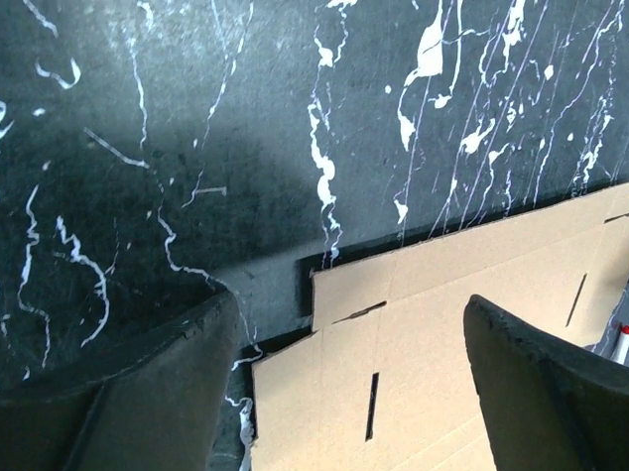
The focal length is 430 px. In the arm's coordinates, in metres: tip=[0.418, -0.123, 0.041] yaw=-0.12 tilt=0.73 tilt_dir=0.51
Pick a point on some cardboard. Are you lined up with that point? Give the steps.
Cardboard: at (546, 262)
Spot straight below the gripper: (323, 273)
Offset right in the picture ~ 0.165 m
Offset up in the picture ~ -0.051 m (as if seen from straight overhead; perspective puts the point's pixel above the landing spot)
Picture right, in the arm's axes = (cos(yaw), sin(yaw)) = (cos(-0.12), sin(-0.12)) = (0.993, -0.120)
Picture up, in the arm's axes = (-sin(yaw), cos(yaw)) = (0.120, 0.993)
Move = offset right * picture right + offset up * picture up = 0.165 * (0.993, -0.120) + (-0.051) * (0.120, 0.993) = (0.158, -0.070) m
Target = tip + move = (0.418, -0.123) + (0.158, -0.070) = (0.576, -0.193) m
Length of the move = sqrt(0.158**2 + (-0.070)**2) = 0.173 m
Lined up (within 0.02 m)? 0.173 >= 0.02, so no
